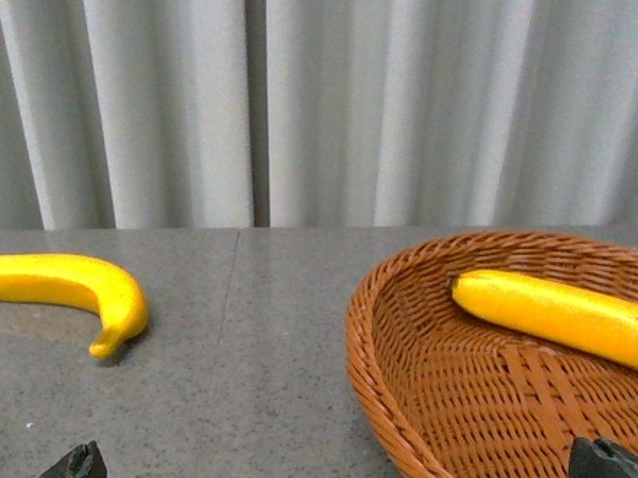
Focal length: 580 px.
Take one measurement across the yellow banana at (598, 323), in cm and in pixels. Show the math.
Real size ~ 3.8 cm
Edge pixels: (589, 352), (608, 296)
Size in pixels = sqrt((608 - 589)**2 + (352 - 296)**2) = 59 px
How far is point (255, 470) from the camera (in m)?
0.31
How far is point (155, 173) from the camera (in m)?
0.63
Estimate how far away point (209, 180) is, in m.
0.63
